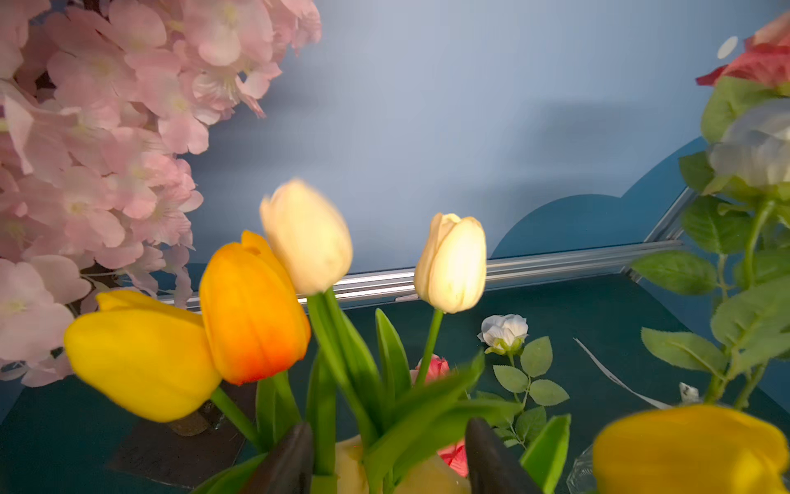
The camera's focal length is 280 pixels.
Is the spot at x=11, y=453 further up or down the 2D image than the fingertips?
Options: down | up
down
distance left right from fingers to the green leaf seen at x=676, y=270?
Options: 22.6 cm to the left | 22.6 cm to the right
22.6 cm to the right
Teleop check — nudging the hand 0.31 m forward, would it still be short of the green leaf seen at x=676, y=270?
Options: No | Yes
No
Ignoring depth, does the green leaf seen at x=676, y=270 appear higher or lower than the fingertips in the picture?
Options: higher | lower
higher
